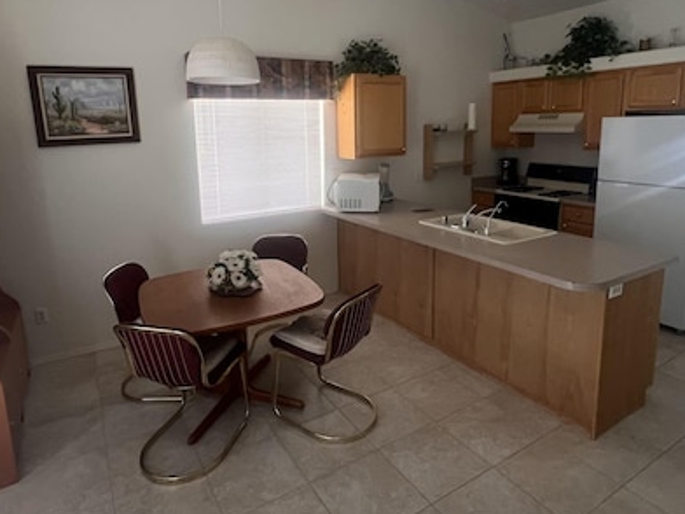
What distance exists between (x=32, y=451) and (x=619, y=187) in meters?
4.24

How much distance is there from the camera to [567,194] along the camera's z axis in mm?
4331

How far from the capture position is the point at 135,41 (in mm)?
2971

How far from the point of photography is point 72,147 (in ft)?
9.76

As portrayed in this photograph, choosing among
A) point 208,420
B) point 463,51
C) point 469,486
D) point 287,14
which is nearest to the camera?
point 469,486

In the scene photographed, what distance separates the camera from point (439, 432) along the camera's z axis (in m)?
2.52

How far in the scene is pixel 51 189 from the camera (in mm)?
2982

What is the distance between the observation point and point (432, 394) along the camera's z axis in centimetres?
285

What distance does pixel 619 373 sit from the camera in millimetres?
2452

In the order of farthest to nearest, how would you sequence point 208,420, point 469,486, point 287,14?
point 287,14, point 208,420, point 469,486

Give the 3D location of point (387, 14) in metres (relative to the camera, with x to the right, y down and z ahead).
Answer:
(0.41, -2.26, 3.93)

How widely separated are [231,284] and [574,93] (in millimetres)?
3560

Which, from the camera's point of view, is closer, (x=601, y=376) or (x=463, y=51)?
(x=601, y=376)

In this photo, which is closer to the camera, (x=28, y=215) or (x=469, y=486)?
(x=469, y=486)

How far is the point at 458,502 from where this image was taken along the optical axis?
2.09 meters

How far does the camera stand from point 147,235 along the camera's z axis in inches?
133

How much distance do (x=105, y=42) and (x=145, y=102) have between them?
17.8 inches

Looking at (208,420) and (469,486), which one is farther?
(208,420)

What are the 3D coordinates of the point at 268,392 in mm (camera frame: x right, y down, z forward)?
(-445, 786, 2817)

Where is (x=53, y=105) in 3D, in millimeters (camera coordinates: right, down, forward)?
(-1896, -1002, 2838)

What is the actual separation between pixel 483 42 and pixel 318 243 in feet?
9.07

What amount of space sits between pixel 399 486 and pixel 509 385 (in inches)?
42.4

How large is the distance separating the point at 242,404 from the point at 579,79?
3.90 meters
